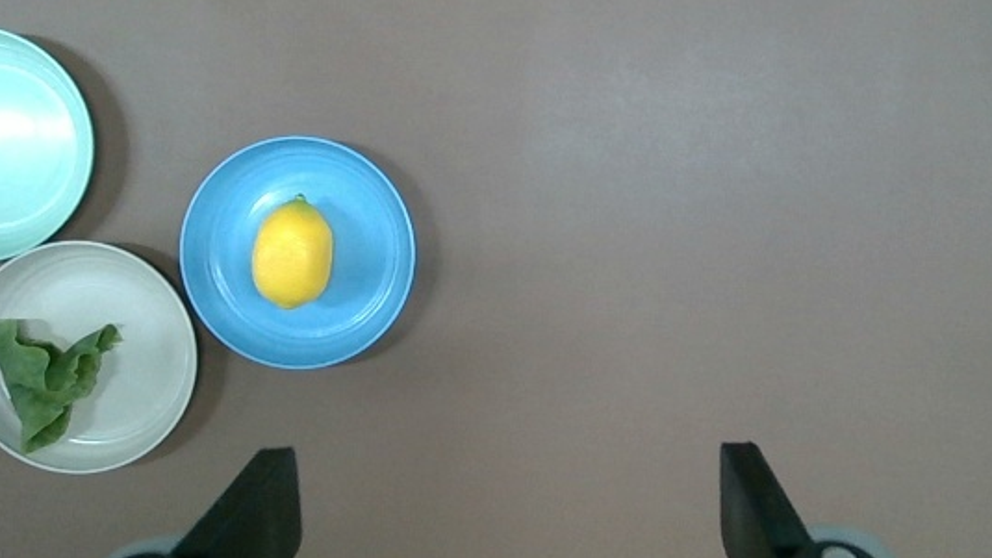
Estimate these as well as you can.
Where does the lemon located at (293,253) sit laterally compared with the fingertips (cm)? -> Best guess: 19.3 cm to the left.
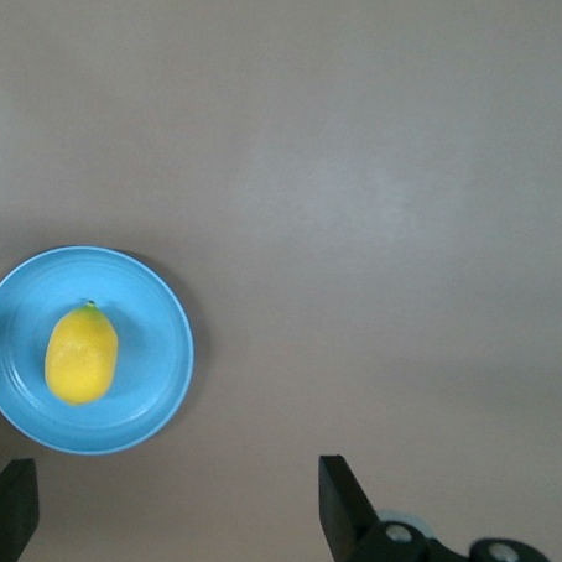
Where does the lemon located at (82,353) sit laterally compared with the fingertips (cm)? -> Best guess: 9.4 cm to the left.
